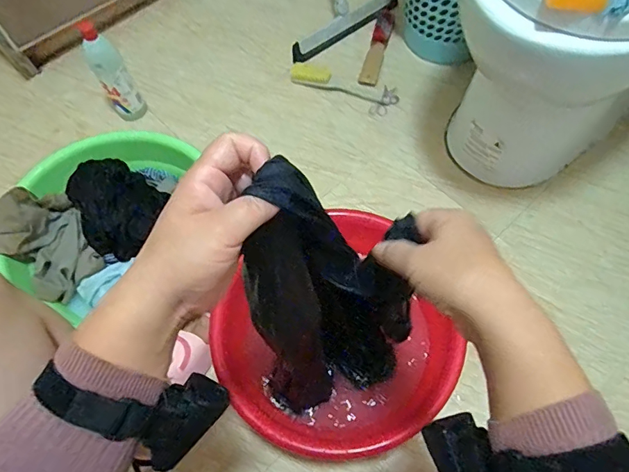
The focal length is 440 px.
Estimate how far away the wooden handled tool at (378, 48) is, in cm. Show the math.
Edges: (388, 10), (366, 86)
Actual size across the view ≈ 18.2 cm
Size in pixels = √((388 − 366)² + (86 − 10)²) = 79 px
Distance from the camera = focal length × actual size ÷ size in pixels = 440 × 18.2 ÷ 79 = 101.4 cm
